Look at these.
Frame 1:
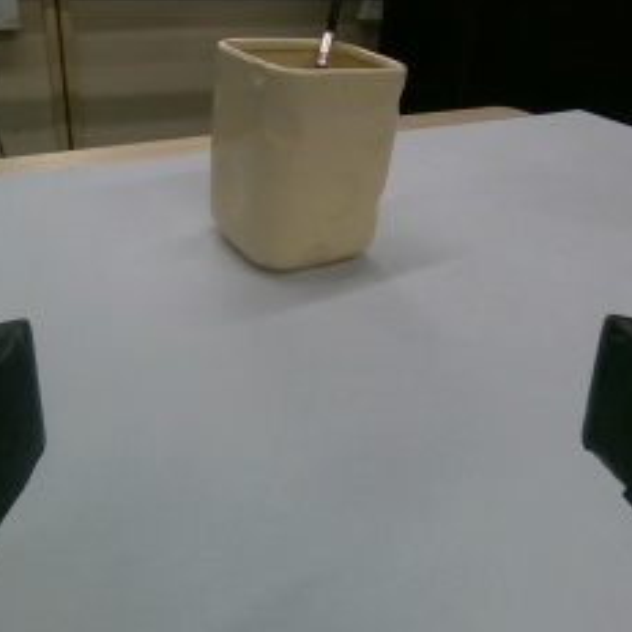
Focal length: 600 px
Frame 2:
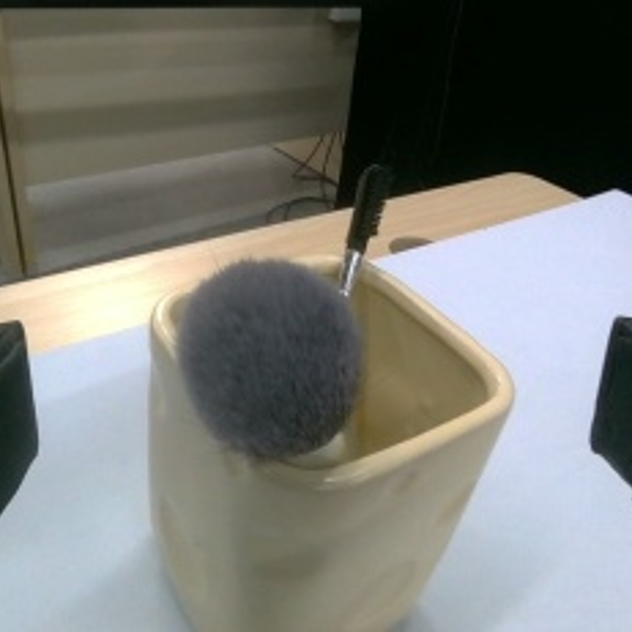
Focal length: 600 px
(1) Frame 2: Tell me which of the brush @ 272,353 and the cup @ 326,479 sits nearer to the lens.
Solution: brush
